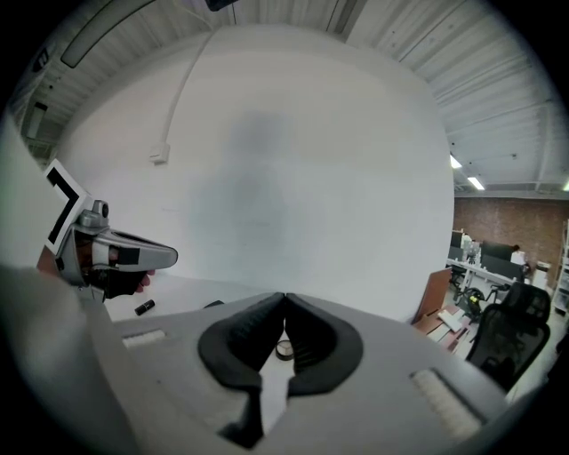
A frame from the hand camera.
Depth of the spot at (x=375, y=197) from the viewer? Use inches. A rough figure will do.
22
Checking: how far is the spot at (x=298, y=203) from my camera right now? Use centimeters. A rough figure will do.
53
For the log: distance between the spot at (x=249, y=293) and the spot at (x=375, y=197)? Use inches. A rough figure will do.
28
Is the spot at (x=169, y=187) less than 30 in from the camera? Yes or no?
Yes.
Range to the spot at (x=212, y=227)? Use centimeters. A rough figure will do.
52
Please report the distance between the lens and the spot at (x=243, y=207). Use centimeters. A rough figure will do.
52
